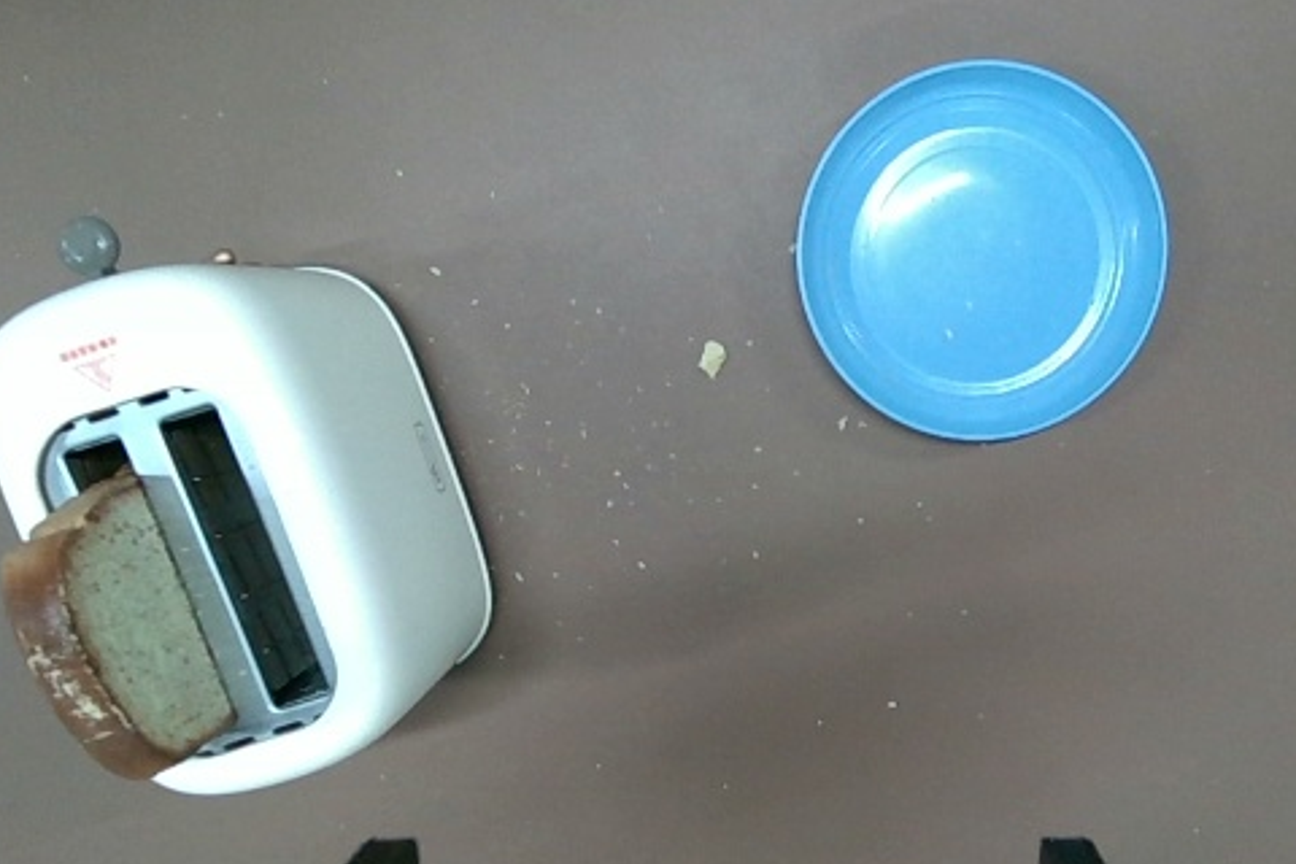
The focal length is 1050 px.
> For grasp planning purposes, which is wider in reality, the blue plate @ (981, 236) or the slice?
blue plate
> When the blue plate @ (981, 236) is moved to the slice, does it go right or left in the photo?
left
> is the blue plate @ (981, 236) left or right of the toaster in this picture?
right
